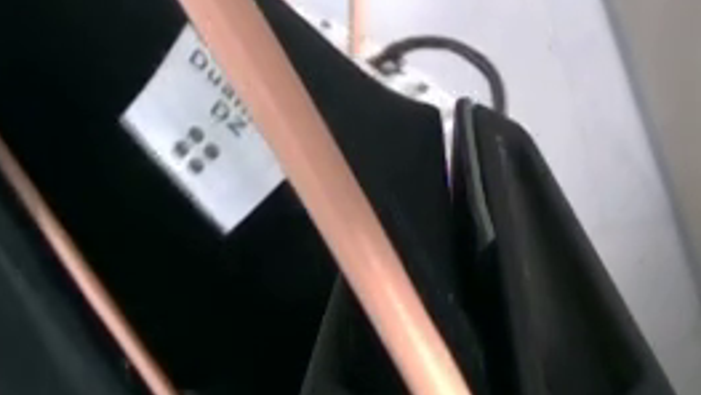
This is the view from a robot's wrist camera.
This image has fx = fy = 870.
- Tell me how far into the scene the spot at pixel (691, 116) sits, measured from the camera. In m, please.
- 1.43 m
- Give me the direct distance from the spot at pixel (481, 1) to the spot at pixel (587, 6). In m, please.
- 0.22 m
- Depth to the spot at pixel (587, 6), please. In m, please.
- 1.53 m
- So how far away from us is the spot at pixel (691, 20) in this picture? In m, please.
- 1.40 m
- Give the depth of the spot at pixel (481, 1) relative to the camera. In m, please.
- 1.46 m
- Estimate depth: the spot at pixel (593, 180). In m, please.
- 1.44 m
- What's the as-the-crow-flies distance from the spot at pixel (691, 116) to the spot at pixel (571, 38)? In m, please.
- 0.24 m
